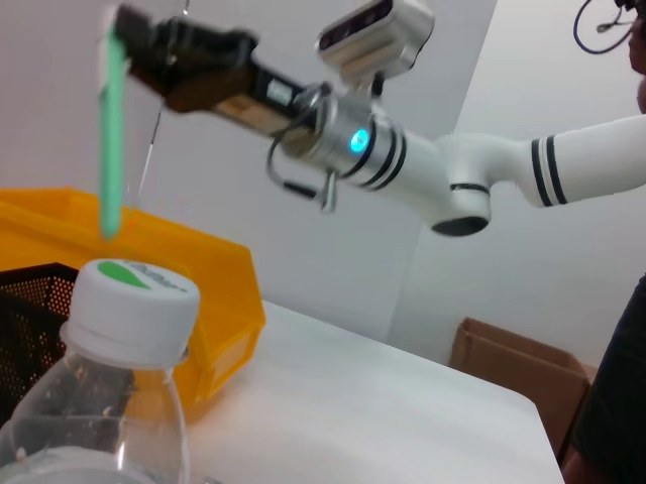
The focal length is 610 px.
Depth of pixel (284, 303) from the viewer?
87 cm
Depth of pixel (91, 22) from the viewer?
67 cm
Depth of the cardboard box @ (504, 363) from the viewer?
233 cm
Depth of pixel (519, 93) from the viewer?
238 cm
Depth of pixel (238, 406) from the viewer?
51 cm
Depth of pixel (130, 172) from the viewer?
85 cm
